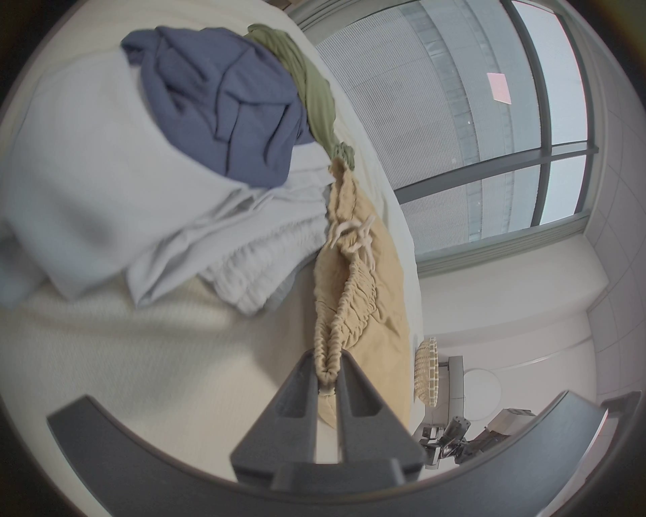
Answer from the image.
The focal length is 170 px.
From the camera's point of view, which is nearer: the spot at (335, 174) or the spot at (196, 399)?

The spot at (196, 399).

From the camera's point of view, which is nearer: the spot at (244, 155) or the spot at (201, 144)?

The spot at (201, 144).

From the camera's point of view, which is nearer: the spot at (225, 204) or the spot at (473, 183)?

The spot at (225, 204).

Any idea how far the spot at (335, 174) is from the spot at (244, 155) (centimeters)?

14.6 centimeters.

Measure how far the spot at (196, 399) and the spot at (473, 183) are from each other. Report lengths in centimeters.

194.7 centimeters.

camera to the spot at (185, 294) distance pls
Report lengths in centimeters.

7.7 centimeters.

